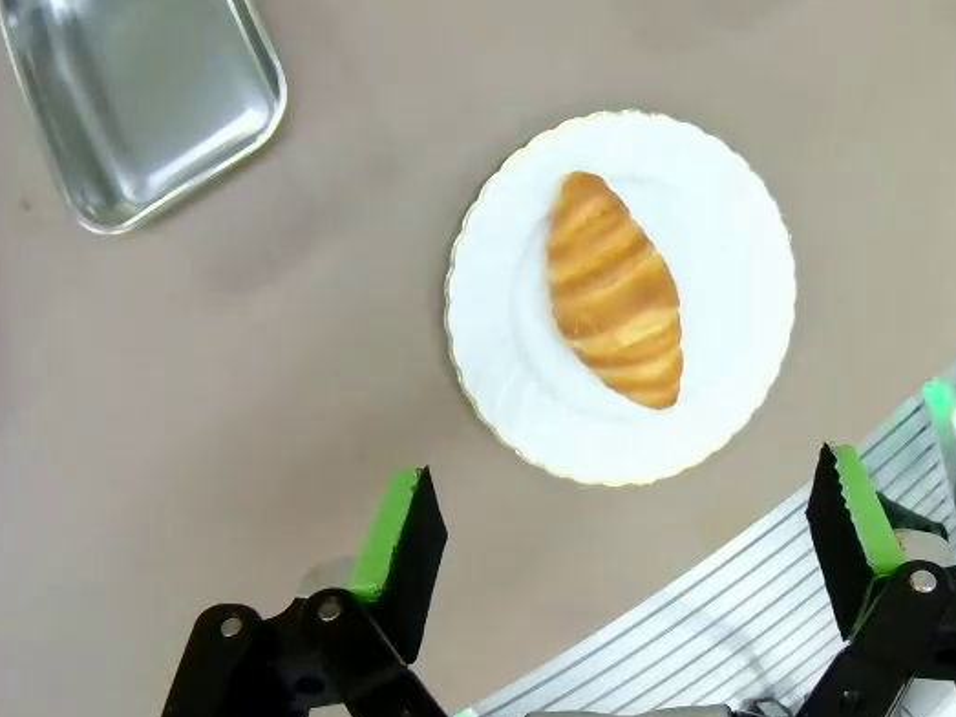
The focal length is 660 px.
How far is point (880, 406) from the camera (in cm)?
47.6
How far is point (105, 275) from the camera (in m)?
0.306
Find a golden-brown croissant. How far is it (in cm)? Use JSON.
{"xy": [615, 291], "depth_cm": 36.0}
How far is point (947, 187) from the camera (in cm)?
47.3
